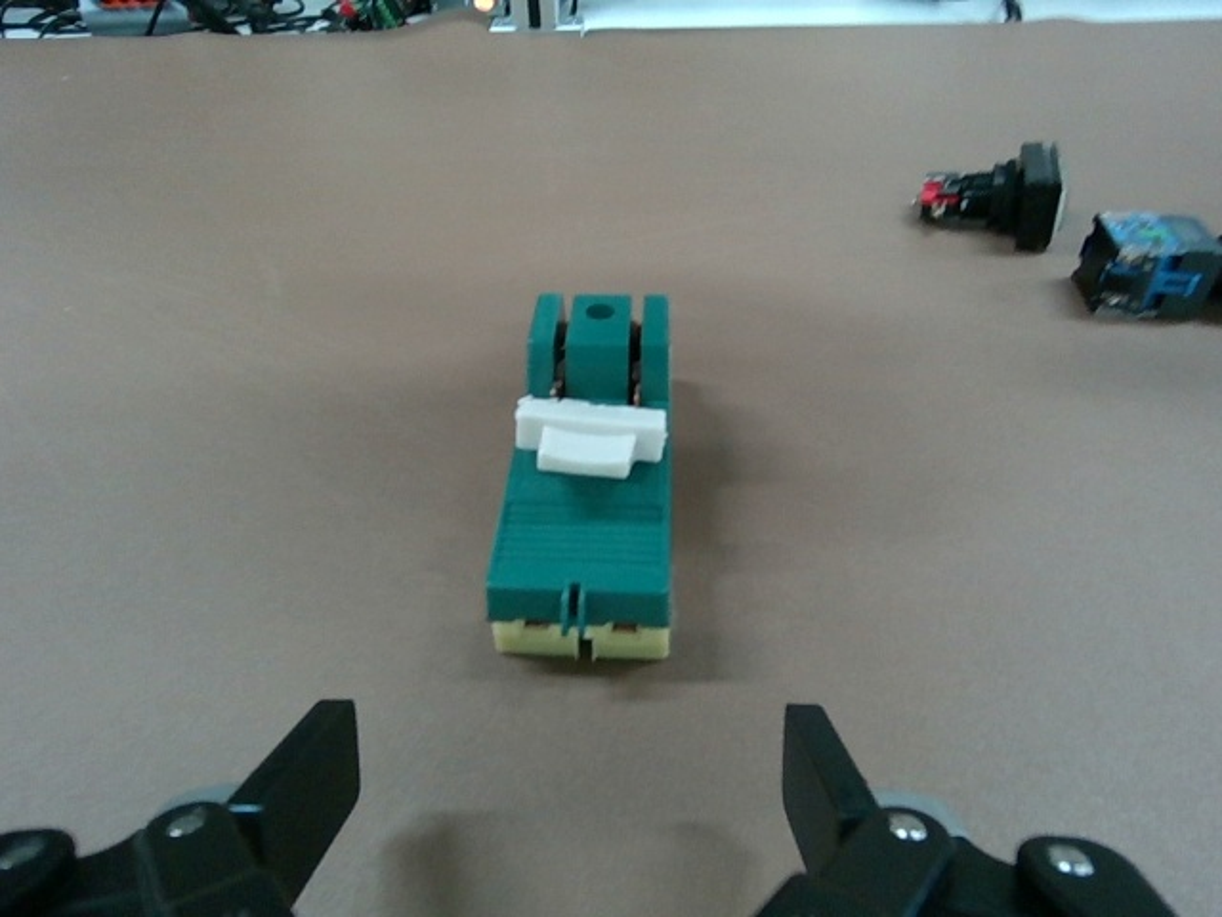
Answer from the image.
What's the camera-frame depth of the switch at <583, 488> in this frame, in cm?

19.3 cm

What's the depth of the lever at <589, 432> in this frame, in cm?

18.8 cm

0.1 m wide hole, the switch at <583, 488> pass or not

yes

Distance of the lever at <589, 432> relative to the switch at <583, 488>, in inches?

0.6 in

